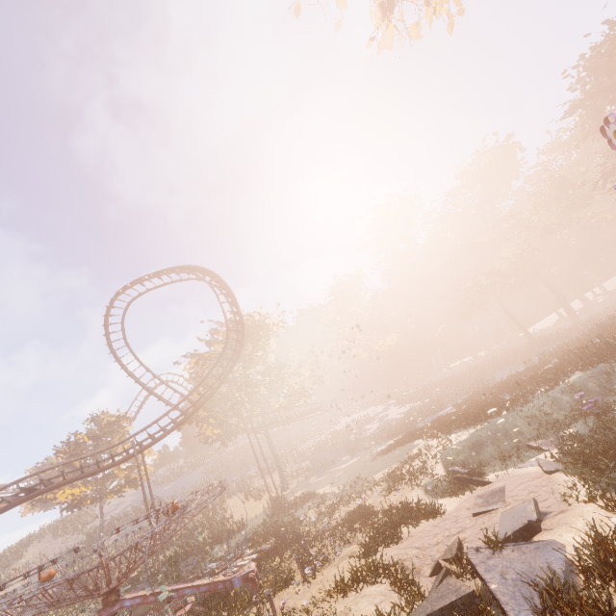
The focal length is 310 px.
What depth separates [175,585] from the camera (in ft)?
39.1

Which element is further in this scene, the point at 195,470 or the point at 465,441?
the point at 195,470

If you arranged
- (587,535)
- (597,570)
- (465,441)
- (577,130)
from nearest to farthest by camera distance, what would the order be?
(597,570)
(587,535)
(465,441)
(577,130)

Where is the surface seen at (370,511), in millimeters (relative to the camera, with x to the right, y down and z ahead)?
(2688, 8814, 13336)

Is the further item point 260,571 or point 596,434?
point 260,571

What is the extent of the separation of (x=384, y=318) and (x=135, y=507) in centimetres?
5560

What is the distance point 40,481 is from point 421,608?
22.9 metres

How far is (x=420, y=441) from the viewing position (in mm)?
21875

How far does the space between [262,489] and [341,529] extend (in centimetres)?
2325

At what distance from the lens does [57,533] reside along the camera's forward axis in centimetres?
5150

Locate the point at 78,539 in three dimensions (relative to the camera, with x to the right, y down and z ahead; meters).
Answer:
(-34.14, 34.43, 45.81)

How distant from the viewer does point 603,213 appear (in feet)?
189

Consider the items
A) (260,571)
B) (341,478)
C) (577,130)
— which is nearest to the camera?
(260,571)

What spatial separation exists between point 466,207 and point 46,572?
67814 mm

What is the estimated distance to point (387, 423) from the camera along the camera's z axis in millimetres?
39531

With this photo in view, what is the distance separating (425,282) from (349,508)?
4796 cm

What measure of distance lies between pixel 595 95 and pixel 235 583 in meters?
55.5

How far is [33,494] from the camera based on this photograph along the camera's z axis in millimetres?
18875

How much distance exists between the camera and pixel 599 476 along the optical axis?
24.9 feet

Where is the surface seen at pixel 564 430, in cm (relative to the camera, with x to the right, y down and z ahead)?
(1040, 497, 1248)

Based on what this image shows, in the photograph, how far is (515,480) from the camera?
10289 millimetres

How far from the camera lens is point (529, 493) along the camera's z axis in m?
8.99

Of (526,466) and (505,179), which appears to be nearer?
(526,466)
